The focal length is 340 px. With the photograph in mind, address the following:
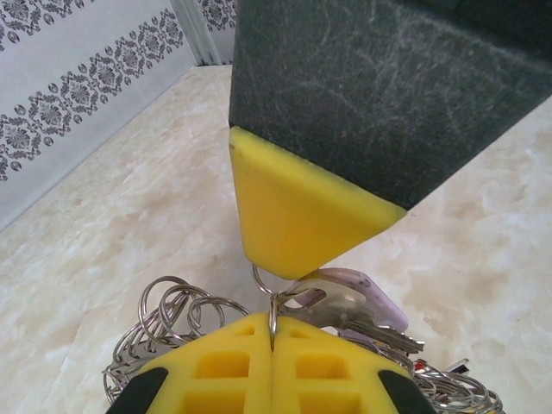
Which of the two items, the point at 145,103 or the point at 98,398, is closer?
the point at 98,398

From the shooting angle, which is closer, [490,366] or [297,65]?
[297,65]

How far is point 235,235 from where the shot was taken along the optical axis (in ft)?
1.075

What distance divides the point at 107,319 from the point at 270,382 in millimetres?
288

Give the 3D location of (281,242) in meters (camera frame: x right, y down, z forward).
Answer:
(0.003, 0.007, 0.077)

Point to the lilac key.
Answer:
(361,289)

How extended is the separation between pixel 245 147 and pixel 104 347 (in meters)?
0.286

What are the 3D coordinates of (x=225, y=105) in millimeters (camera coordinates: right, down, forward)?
(-69, -161, 525)

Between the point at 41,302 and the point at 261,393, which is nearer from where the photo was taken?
the point at 261,393

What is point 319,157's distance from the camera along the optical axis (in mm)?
61

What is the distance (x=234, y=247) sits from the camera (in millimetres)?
317

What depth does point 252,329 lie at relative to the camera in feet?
0.272

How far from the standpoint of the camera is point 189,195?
0.393 m

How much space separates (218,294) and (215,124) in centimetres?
28.6

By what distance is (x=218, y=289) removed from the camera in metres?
0.289

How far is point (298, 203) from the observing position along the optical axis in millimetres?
65

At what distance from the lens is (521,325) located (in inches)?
8.03

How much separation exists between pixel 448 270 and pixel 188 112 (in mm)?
447
